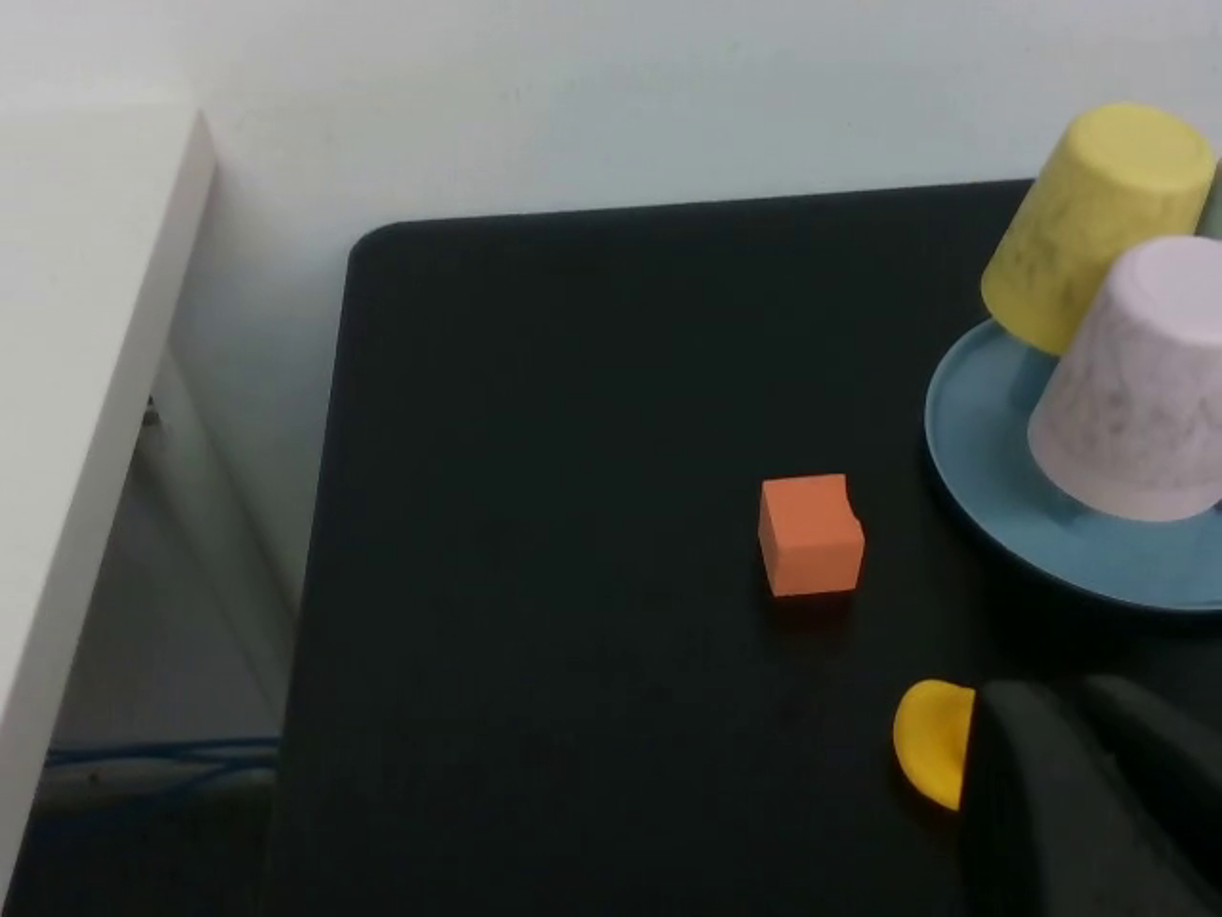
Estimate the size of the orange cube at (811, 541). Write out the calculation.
True size ≈ 5.5 cm
Edges: (805, 478), (816, 592)
Size in the image = √((816 - 805)² + (592 - 478)²) = 115 px
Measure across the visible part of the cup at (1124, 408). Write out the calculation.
True size ≈ 11.2 cm
Edges: (1124, 255), (1124, 516)
Size in the image = 516 - 255 = 261 px
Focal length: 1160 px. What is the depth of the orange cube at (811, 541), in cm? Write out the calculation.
Depth = focal length × true size / size in the image = 1160 × 5.5 / 115 = 55.5 cm
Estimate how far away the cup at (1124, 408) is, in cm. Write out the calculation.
Depth = focal length × true size / size in the image = 1160 × 11.2 / 261 = 49.8 cm
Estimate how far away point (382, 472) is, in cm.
62.0
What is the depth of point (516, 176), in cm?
77.4
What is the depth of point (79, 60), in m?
0.691
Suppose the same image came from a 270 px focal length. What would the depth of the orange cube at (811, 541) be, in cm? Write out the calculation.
Depth = focal length × true size / size in the image = 270 × 5.5 / 115 = 12.9 cm
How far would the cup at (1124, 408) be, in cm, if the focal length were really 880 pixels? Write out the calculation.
Depth = focal length × true size / size in the image = 880 × 11.2 / 261 = 37.8 cm
